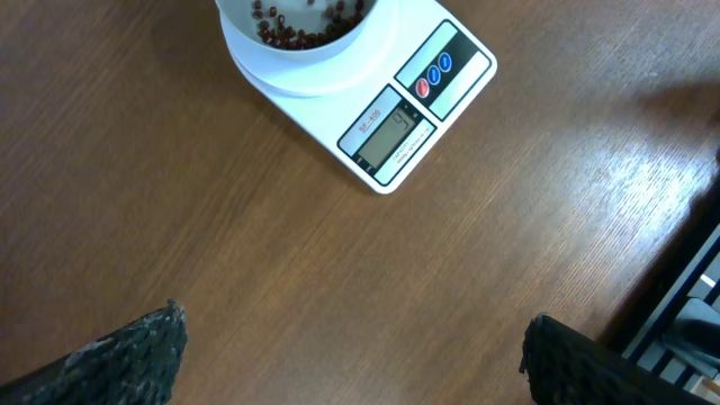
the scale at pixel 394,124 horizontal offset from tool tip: 2.8 centimetres to the right.
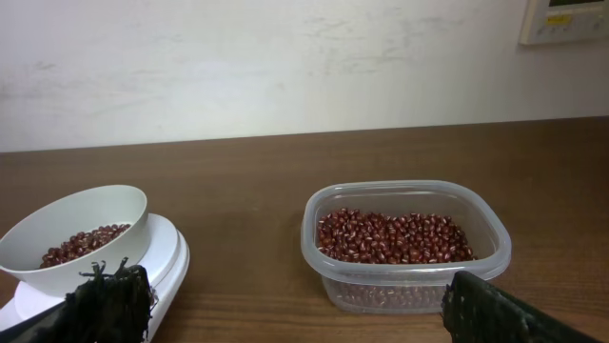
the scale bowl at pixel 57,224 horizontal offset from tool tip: 25.0 centimetres to the left.
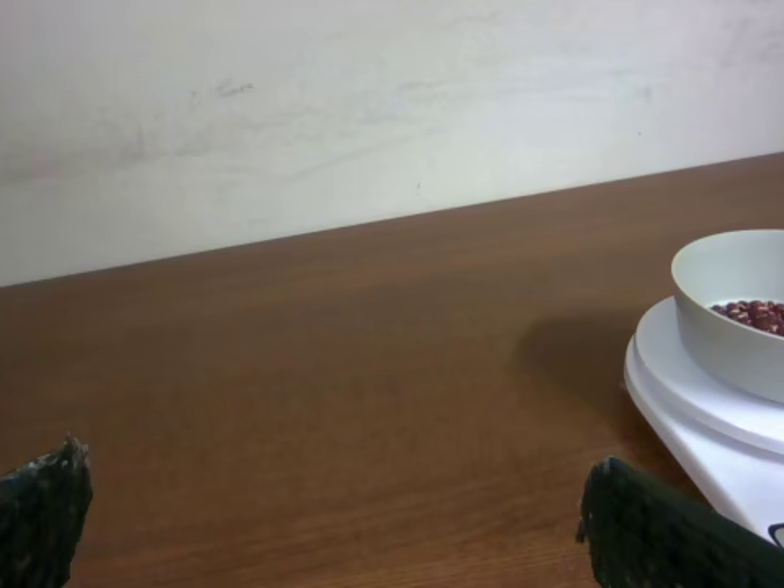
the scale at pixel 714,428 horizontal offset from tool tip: 18.6 centimetres to the right.
